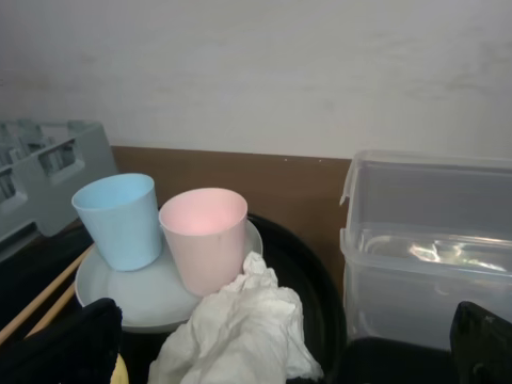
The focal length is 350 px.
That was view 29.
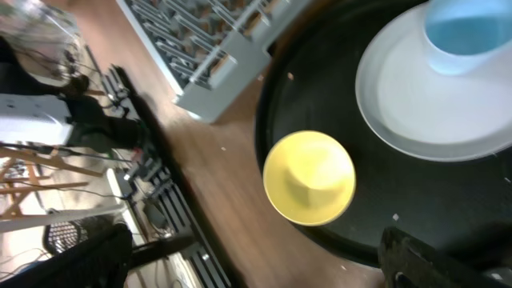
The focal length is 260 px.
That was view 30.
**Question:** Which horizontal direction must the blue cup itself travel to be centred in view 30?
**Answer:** left

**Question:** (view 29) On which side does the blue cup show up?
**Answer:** left

